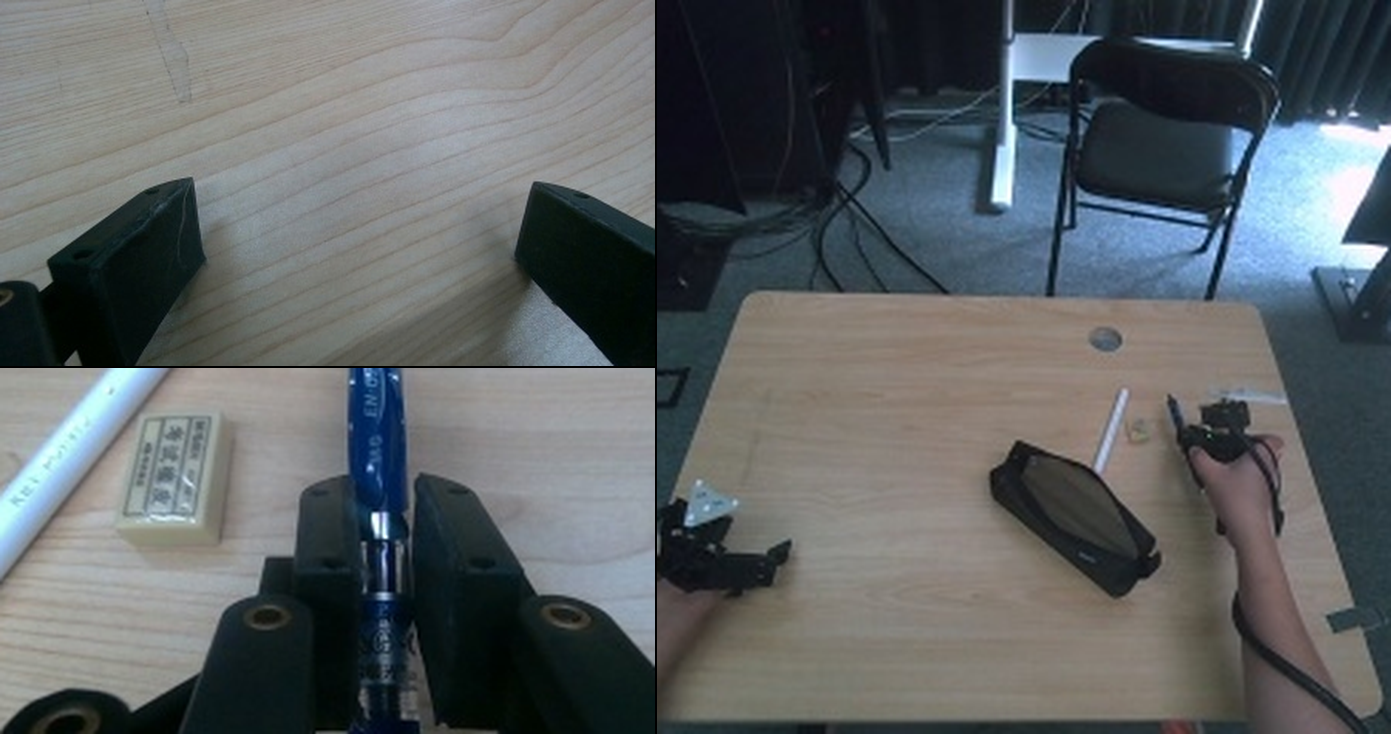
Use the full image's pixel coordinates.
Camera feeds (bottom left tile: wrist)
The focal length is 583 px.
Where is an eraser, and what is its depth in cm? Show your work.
Pixel: (174, 479)
Opposite edges: (173, 414), (173, 542)
Apparent size = 542 − 414 = 128 px
True size ≈ 3.2 cm
Depth = focal length × true size / apparent size = 583 × 3.2 / 128 = 14.6 cm
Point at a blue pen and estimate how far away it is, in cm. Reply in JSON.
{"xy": [380, 436], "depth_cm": 10.5}
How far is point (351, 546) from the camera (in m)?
0.084
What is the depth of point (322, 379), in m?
0.161
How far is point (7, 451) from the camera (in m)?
0.165
